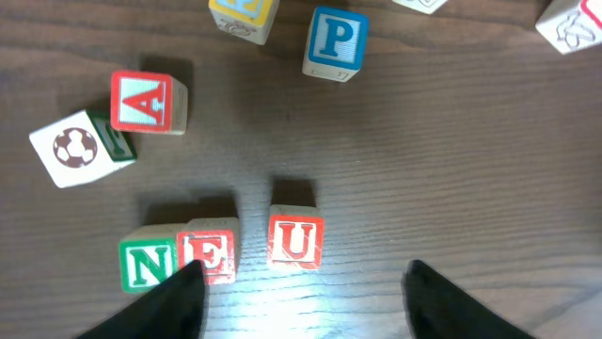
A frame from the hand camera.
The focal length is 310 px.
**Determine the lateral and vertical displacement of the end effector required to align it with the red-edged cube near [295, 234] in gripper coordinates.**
It's 3 mm to the left and 34 mm down in the gripper's frame.

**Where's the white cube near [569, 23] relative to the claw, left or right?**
Going by the photo, right.

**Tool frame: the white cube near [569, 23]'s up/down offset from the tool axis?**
Roughly 71 mm up.

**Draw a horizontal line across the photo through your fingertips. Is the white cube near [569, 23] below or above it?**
The white cube near [569, 23] appears above the fingertips in the photo.

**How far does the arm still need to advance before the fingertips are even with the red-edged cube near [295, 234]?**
65 mm ahead.

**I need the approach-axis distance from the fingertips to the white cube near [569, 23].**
About 134 mm along the axis.

